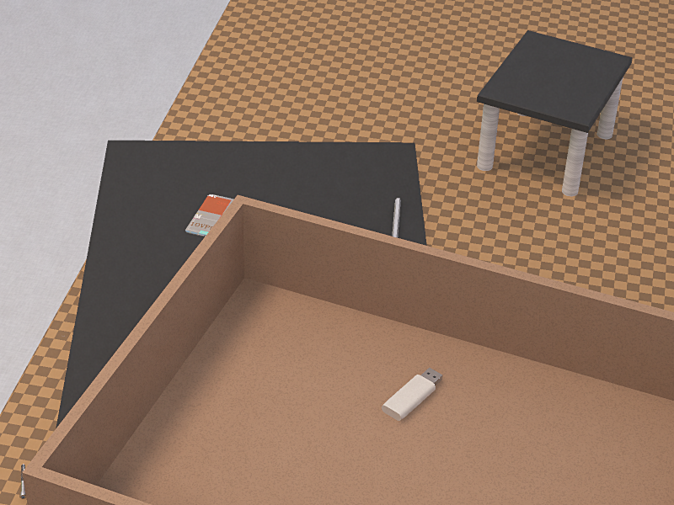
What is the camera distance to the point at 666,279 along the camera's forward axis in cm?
110.9

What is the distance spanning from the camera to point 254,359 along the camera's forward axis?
1017mm

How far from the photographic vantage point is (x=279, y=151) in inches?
48.27

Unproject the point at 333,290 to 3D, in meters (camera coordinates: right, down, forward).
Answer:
(-0.003, 0.029, 1.060)

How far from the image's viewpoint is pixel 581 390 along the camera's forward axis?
3.287 ft

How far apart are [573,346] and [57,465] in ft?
1.225

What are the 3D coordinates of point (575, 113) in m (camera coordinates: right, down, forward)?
(0.194, -0.114, 1.148)

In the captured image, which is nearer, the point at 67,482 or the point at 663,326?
the point at 67,482

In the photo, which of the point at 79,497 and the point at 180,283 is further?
the point at 180,283

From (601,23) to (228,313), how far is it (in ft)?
1.884

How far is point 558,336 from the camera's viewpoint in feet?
3.286

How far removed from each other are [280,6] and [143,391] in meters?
0.589

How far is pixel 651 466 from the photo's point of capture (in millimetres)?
947

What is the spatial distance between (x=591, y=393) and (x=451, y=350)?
0.348 ft

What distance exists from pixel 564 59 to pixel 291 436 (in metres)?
0.449

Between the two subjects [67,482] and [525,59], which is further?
[525,59]

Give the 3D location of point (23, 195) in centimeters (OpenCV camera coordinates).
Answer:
(-48.4, -8.8, 216.8)

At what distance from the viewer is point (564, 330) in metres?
0.996

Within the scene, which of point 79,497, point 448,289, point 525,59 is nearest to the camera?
point 79,497

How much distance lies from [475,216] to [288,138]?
191mm

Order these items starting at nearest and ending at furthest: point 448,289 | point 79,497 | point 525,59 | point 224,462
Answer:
point 79,497 → point 224,462 → point 448,289 → point 525,59

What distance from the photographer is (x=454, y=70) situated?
134.2 centimetres

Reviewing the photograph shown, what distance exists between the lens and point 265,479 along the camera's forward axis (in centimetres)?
92.9
